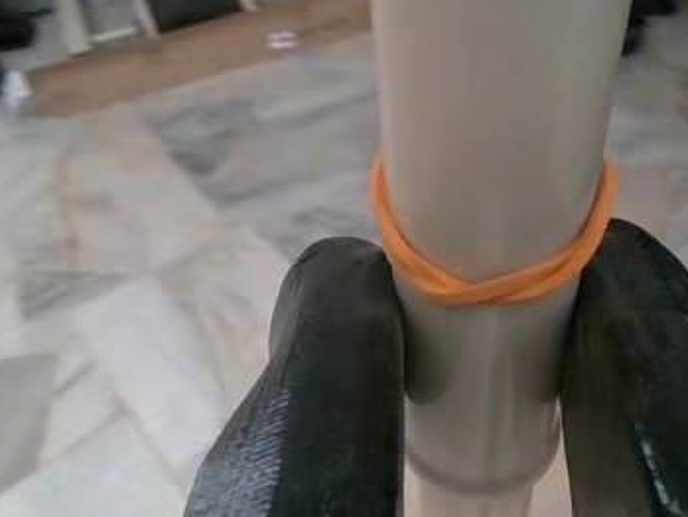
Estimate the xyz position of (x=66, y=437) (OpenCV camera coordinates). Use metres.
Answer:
(-0.348, 0.224, 1.061)

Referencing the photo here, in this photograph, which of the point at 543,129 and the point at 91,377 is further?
the point at 91,377

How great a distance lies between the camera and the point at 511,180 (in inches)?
2.67

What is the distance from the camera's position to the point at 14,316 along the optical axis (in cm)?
124.1

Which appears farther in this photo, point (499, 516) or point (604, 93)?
point (499, 516)

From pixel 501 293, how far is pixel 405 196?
0.01 m

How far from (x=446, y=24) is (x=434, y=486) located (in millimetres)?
70

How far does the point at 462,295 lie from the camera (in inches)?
2.98

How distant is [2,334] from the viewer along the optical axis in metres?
1.22

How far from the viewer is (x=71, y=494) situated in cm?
99.8

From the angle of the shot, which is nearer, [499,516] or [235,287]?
[499,516]

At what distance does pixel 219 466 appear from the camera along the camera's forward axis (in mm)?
64

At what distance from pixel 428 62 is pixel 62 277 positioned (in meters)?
1.30

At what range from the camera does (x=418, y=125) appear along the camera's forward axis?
0.222ft

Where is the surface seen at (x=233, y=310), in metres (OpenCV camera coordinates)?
(-0.157, 0.074, 1.184)

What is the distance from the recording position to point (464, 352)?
0.08 metres
